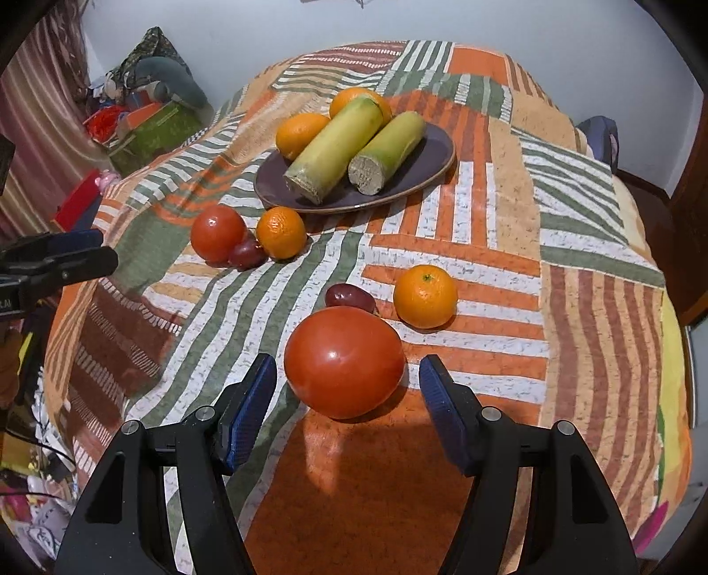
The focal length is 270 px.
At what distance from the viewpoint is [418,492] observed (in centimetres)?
9.2

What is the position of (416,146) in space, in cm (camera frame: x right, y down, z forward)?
(6.9, -14.4, 23.3)

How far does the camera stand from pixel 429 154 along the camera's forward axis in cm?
21.5

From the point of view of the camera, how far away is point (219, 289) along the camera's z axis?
18.4 centimetres

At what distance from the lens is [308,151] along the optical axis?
0.19m

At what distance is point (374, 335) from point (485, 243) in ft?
0.35

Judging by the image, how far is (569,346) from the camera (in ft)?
0.37

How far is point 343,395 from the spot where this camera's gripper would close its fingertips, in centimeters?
3.0

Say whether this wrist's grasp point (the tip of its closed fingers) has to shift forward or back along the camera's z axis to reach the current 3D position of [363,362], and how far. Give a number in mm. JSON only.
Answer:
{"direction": "back", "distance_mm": 29}

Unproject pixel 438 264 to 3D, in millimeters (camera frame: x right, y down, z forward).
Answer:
(56, -18, 159)

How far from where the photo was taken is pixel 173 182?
0.30 m

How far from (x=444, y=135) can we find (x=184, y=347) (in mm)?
284

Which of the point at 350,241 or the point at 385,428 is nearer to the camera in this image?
the point at 385,428

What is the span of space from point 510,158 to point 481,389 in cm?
22.0

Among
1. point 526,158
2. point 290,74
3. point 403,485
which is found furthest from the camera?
point 290,74

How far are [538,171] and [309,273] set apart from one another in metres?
0.23

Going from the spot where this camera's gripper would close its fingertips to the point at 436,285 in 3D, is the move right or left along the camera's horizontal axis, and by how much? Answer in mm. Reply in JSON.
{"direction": "right", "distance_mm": 44}

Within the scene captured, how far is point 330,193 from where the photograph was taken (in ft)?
0.71

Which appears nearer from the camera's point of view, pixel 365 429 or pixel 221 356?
pixel 365 429

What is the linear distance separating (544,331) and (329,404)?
0.401 feet

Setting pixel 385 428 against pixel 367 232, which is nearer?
pixel 385 428

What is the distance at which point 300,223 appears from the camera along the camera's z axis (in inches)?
7.10

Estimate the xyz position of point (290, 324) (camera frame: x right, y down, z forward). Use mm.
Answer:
(-31, 17, 153)

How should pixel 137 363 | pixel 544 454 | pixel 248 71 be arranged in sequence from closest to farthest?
1. pixel 544 454
2. pixel 137 363
3. pixel 248 71

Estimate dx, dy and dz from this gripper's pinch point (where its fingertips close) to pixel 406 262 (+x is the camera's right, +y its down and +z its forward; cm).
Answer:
(3.6, -5.6, 3.5)

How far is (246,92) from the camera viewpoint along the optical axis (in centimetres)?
45.2

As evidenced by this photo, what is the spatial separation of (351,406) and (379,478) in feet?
0.12
